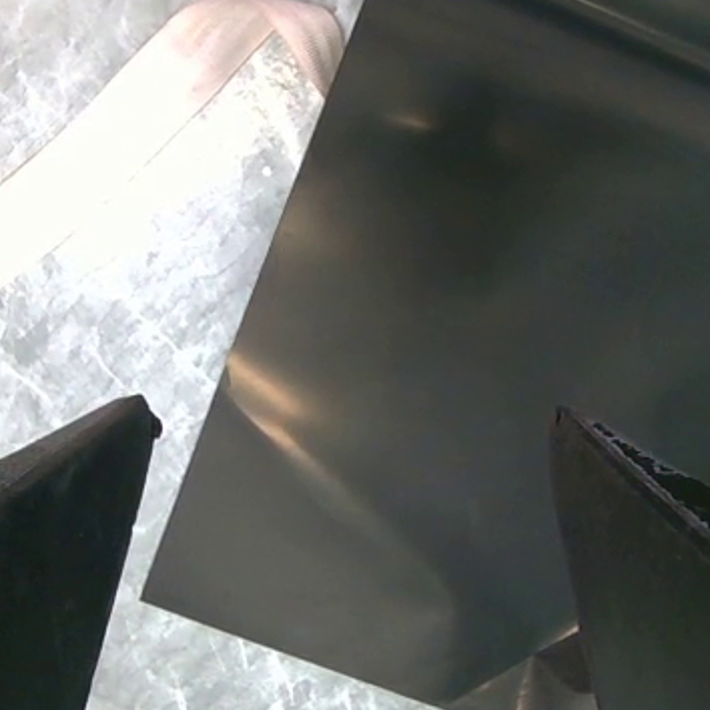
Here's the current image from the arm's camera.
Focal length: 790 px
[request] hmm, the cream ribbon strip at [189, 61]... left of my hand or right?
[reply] Left.
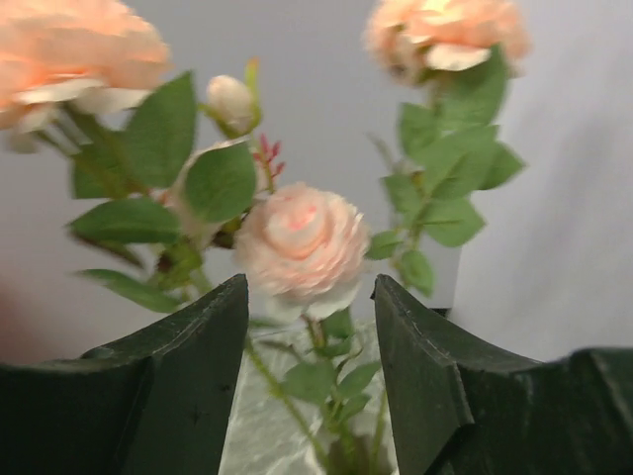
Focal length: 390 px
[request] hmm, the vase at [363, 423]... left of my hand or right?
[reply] Right.
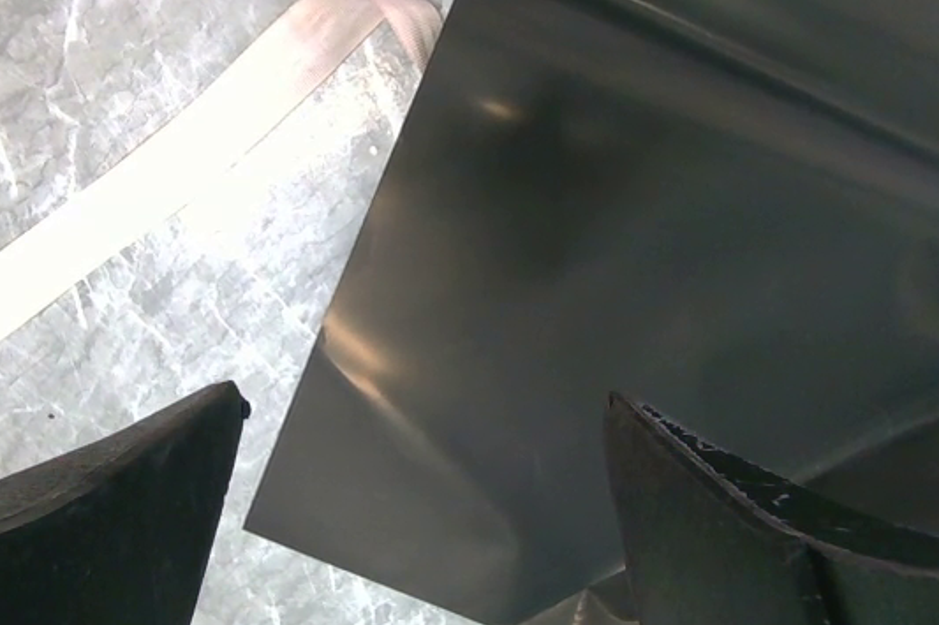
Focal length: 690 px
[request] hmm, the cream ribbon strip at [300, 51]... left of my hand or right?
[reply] Left.
